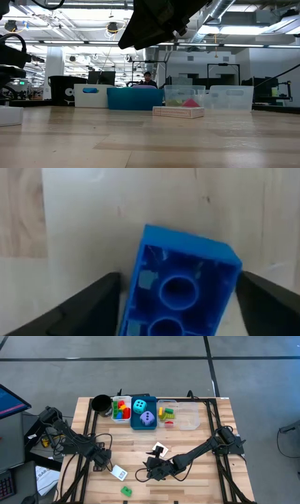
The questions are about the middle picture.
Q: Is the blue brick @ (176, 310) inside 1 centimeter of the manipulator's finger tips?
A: No.
